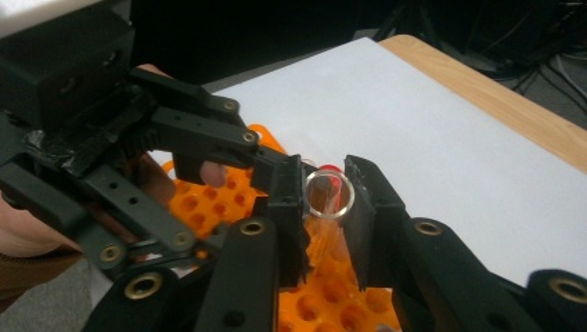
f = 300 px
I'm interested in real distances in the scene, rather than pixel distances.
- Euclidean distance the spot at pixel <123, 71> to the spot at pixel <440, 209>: 302mm
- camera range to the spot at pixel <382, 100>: 429mm
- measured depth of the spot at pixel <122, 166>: 140mm
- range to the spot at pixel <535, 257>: 271mm
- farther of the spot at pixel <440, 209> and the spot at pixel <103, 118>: The spot at pixel <440, 209>
